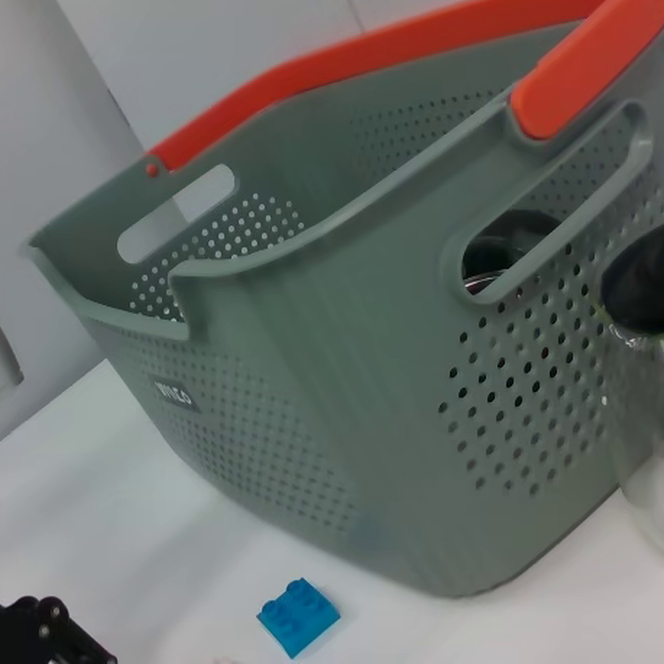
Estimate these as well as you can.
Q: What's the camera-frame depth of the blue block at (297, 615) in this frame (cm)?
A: 42.7
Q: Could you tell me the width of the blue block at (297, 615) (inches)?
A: 1.2
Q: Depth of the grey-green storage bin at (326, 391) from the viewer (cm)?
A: 34.8
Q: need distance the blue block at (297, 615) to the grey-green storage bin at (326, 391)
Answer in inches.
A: 5.5
